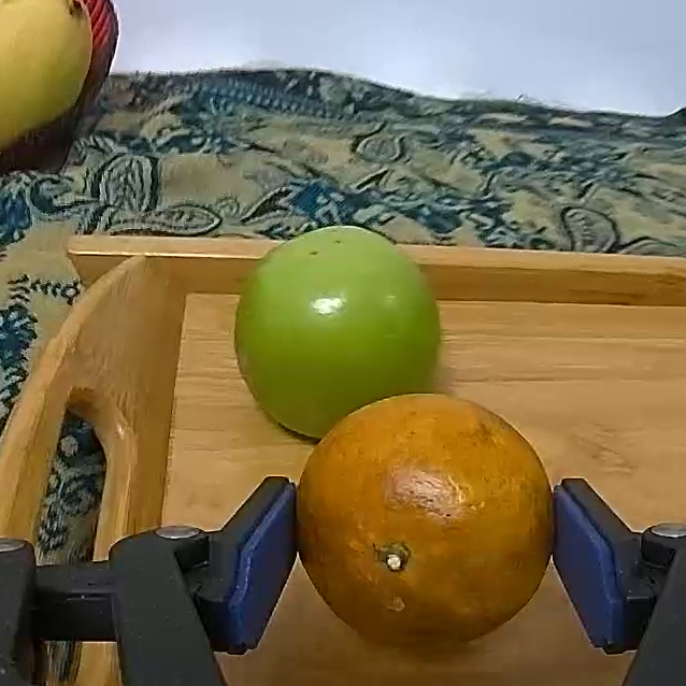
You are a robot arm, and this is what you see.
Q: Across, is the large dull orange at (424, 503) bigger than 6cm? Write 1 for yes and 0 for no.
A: 0
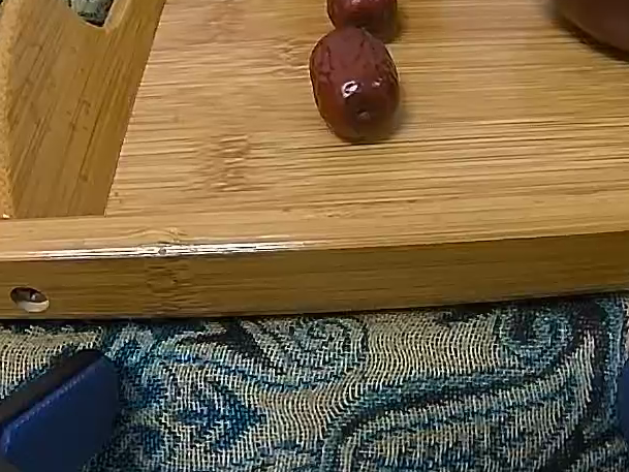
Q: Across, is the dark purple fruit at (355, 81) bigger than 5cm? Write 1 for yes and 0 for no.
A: 0
